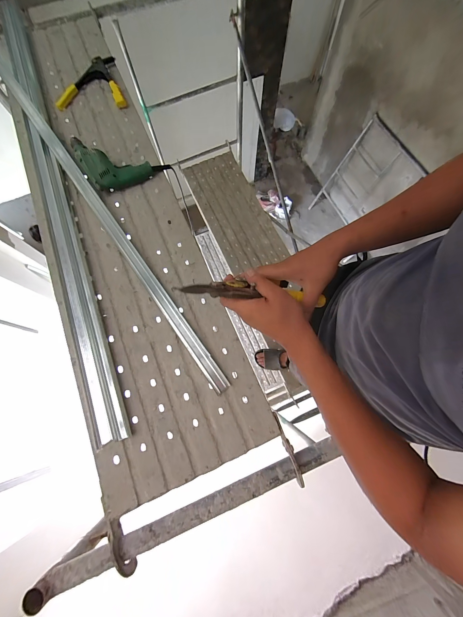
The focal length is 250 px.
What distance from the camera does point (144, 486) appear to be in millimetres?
532

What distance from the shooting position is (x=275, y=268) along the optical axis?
16.67 inches

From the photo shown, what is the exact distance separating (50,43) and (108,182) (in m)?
0.68

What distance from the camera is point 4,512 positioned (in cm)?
118.7

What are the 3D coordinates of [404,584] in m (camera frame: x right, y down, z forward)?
(0.373, 0.597, 0.560)

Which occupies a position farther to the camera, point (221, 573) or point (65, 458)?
point (65, 458)

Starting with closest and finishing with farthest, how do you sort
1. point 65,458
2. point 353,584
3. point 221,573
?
1. point 353,584
2. point 221,573
3. point 65,458

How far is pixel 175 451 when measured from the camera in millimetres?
548

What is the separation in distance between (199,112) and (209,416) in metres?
1.65

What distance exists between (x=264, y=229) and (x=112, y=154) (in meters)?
1.00

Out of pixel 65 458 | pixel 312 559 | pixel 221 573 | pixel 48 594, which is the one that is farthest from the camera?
pixel 65 458

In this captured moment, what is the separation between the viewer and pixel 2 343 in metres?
1.50

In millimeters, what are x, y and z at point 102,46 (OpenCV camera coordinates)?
(-471, -952, 888)

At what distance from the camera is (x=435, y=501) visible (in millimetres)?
266

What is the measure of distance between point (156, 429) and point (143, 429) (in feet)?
0.09

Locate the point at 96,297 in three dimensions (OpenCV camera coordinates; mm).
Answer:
(-354, -30, 659)

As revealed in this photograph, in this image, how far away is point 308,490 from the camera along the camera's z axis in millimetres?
905

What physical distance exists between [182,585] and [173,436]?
2.054 feet

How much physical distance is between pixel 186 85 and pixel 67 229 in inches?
48.86

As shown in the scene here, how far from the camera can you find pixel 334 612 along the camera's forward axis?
57.0 cm

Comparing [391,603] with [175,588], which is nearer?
[391,603]

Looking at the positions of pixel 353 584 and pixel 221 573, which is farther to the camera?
pixel 221 573

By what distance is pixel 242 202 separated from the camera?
165.0 cm
